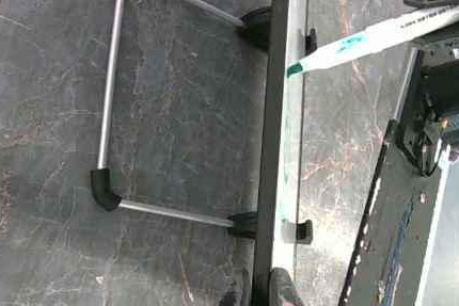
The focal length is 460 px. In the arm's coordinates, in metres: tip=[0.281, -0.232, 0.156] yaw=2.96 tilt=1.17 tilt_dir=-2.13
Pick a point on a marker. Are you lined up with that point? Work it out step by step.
Marker: pixel (420, 22)
Where the gripper would land, going straight down: (87, 283)
Offset right in the picture ≈ 0.052 m
Offset up in the picture ≈ 0.095 m
Picture right, in the arm's axes = (cos(yaw), sin(yaw)) = (cos(2.96), sin(2.96)) = (-0.984, 0.181)
Picture up, in the arm's axes = (-sin(yaw), cos(yaw)) = (-0.181, -0.984)
Move = offset right × picture right + offset up × picture up = 0.052 × (-0.984, 0.181) + 0.095 × (-0.181, -0.984) = (-0.068, -0.084) m
New position = tip + move = (0.281, -0.232) + (-0.068, -0.084) = (0.213, -0.316) m
Length of the move = √((-0.068)² + (-0.084)²) = 0.108 m
Lined up (within 0.02 m)? 0.108 ≥ 0.02, so no
